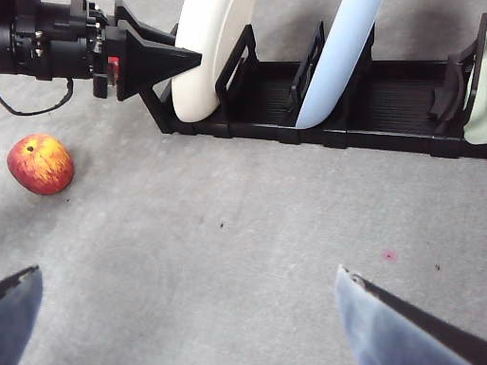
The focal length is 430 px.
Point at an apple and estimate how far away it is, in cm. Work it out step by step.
Pixel: (41, 163)
Edge pixels: (18, 141), (65, 187)
Apparent size = √((65 - 18)² + (187 - 141)²) = 66 px
Actual size ≈ 8.0 cm
Depth = focal length × actual size / apparent size = 430 × 8.0 / 66 = 52.1 cm
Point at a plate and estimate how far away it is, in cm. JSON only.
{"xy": [215, 34], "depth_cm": 39.7}
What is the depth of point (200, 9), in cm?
37.5
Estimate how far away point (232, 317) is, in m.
0.381
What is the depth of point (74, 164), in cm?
57.2
